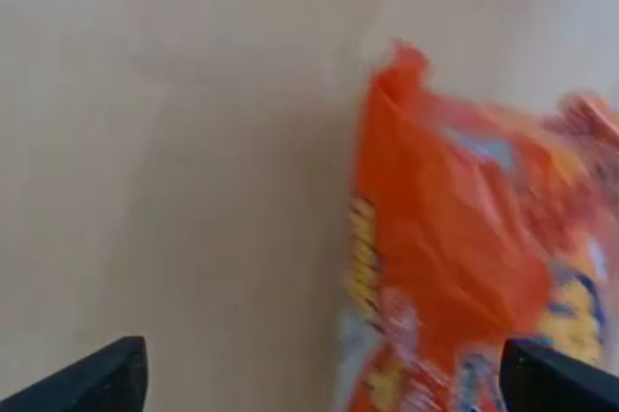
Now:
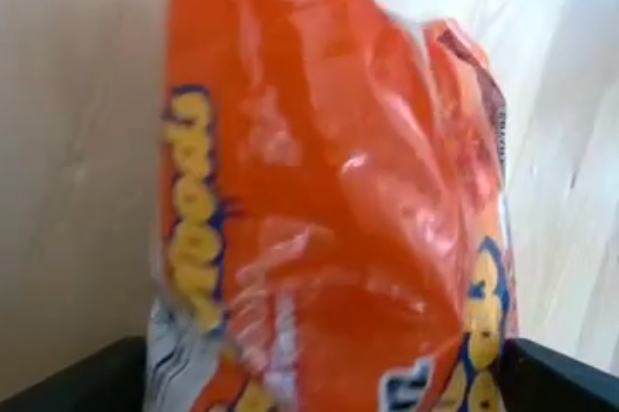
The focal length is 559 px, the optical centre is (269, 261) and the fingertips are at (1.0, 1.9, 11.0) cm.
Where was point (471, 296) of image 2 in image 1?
[553, 315]
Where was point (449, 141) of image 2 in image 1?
[531, 213]
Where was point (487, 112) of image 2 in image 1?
[599, 174]
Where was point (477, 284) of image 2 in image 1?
[560, 307]
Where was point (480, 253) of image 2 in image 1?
[563, 285]
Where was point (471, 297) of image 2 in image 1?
[553, 316]
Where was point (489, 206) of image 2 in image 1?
[582, 250]
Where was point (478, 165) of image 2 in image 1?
[573, 220]
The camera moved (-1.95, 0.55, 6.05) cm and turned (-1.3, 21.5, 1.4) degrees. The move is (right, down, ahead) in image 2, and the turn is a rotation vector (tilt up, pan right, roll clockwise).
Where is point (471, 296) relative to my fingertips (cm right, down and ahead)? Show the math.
In image 1: (553, 315)
Lens distortion: small
Corrected for the turn = (553, 315) rotated by (1.3, -21.5, -1.4) degrees = (323, 293)
Disparity in x = 323 - 471 = -148 px
Pixels from centre = 323 - 269 = 54 px
Depth = (focal length * move right - pixels from centre * move ahead) / disparity = (559 * (-1.95) - 54 * 6.05) / (-148) = (-1090.05 - 326.7) / (-148) = -1416.75 / (-148) = 9.6 cm
Right of the camera = (x - centre x) * depth / focal length = (471 - 269) * 9.6 / 559 = 3.5 cm
Down from the camera = (y - centre y) * depth / focal length = (296 - 261) * 9.6 / 559 = 0.6 cm
Offset = (right, down, depth) - fingertips = (3.5, 0.6, 9.6) - (1.0, 1.9, 11.0) = (2.5, -1.3, -1.4) cm
Is that point where the fingertips would close? maybe
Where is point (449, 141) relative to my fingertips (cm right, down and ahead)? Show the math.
In image 1: (531, 213)
Lens distortion: small
Corrected for the turn = (531, 213) rotated by (1.3, -21.5, -1.4) degrees = (303, 202)
Disparity in x = 303 - 449 = -146 px
Pixels from centre = 303 - 269 = 34 px
Depth = (focal length * move right - pixels from centre * move ahead) / disparity = (559 * (-1.95) - 34 * 6.05) / (-146) = (-1090.05 - 205.7) / (-146) = -1295.75 / (-146) = 8.9 cm
Right of the camera = (x - centre x) * depth / focal length = (449 - 269) * 8.9 / 559 = 2.9 cm
Down from the camera = (y - centre y) * depth / focal length = (141 - 261) * 8.9 / 559 = -1.9 cm
Offset = (right, down, depth) - fingertips = (2.9, -1.9, 8.9) - (1.0, 1.9, 11.0) = (1.9, -3.8, -2.1) cm
Is that point where the fingertips would close? no
